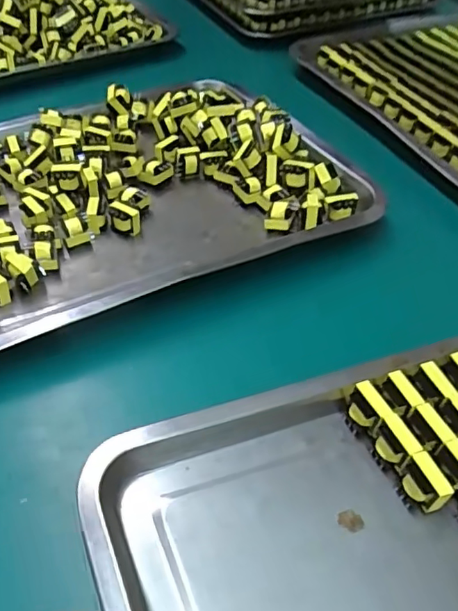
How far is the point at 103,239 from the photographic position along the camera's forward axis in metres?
0.44

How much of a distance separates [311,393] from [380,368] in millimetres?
45

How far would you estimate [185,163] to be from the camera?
0.50m

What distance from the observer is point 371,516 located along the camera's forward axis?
0.28 meters

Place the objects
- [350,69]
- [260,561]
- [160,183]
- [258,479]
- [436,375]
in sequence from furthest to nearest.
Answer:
[350,69], [160,183], [436,375], [258,479], [260,561]

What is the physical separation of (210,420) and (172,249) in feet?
0.57

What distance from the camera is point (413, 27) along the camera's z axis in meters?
0.72

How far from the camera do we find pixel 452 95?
590 millimetres

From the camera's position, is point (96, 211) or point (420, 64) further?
point (420, 64)

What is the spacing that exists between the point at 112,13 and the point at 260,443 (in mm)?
599

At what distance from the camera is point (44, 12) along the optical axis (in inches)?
26.20

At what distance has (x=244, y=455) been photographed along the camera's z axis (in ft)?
0.98

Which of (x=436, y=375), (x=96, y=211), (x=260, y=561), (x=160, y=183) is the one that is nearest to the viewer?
(x=260, y=561)

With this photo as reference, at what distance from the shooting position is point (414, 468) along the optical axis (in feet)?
0.93

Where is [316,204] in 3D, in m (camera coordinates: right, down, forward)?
(0.064, -0.073, 0.441)

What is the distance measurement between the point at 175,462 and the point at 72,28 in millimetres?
571

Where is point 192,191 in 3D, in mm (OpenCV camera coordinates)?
(-34, -97, 500)

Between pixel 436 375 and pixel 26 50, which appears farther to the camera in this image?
pixel 26 50

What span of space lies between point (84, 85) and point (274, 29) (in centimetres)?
25.9

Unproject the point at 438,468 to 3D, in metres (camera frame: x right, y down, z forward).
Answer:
(0.104, 0.083, 0.282)

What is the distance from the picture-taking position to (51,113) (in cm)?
51.1

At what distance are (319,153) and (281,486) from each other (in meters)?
0.30

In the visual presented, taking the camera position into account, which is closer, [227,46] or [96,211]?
[96,211]
